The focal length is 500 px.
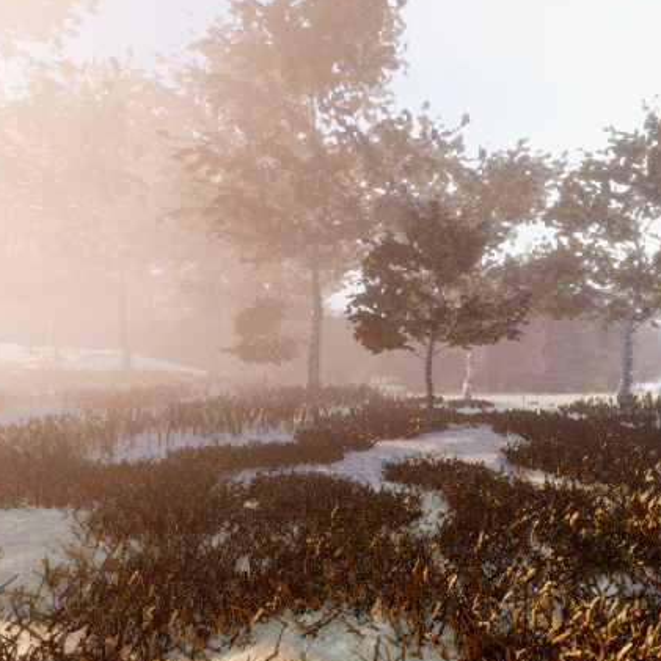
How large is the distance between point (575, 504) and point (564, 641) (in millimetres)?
4249

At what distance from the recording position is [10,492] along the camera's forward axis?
12293mm

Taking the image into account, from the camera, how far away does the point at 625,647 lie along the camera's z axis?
159 inches

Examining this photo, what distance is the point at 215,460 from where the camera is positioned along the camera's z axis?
14.5 metres

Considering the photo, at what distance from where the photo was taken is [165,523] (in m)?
9.05

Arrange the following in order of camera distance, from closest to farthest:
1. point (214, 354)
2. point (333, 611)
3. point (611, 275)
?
point (333, 611) → point (611, 275) → point (214, 354)

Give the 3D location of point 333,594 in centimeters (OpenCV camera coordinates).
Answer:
(5, 328, 596)

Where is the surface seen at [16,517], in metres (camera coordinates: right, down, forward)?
(-6.22, 3.79, 10.42)

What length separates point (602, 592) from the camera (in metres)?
5.85

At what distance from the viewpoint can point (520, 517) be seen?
821 cm

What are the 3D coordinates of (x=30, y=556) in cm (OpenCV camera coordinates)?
(-470, 361, 816)

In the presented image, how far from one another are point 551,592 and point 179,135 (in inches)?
2461

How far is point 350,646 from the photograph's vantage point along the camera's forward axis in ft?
16.5

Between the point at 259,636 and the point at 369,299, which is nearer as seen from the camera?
the point at 259,636

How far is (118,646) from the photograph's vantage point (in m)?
5.11

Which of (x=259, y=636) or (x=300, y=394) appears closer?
(x=259, y=636)

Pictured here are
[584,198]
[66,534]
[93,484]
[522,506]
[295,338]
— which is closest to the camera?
[522,506]

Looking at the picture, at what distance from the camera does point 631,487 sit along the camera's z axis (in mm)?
10036

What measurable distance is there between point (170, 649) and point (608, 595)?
17.2 ft

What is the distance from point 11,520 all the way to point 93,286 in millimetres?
60460

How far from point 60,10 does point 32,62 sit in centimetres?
494

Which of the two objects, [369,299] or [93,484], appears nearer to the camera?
[93,484]

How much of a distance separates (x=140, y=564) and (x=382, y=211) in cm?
2563
